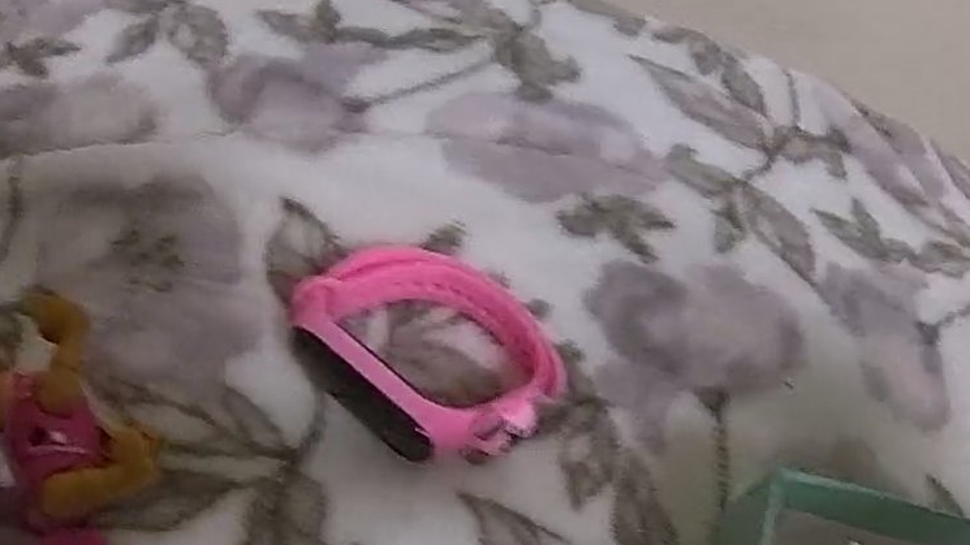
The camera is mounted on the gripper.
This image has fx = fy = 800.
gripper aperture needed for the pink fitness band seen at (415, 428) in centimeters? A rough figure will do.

6cm

